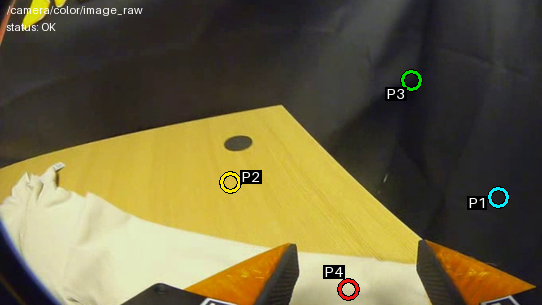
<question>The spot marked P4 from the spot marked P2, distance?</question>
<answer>21.8 centimetres</answer>
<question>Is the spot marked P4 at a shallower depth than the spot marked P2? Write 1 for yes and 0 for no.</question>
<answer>1</answer>
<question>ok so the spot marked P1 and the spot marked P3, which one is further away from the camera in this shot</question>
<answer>the spot marked P3</answer>
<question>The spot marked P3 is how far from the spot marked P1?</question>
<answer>41.7 centimetres</answer>
